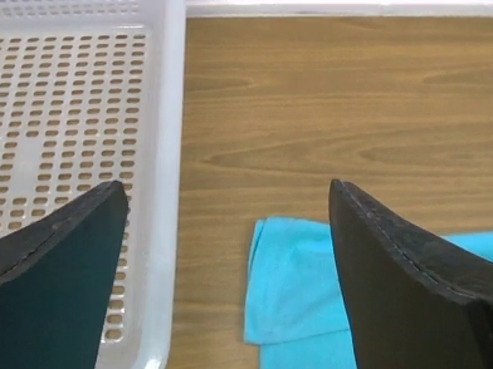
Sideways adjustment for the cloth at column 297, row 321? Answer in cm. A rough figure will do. 4 cm right
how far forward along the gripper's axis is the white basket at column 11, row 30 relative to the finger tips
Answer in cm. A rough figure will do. 27 cm
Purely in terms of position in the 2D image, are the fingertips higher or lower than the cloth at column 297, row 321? Higher
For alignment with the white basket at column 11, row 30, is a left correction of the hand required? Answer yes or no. Yes
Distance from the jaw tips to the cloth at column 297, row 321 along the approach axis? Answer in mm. 29 mm
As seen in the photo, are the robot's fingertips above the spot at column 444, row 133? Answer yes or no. No
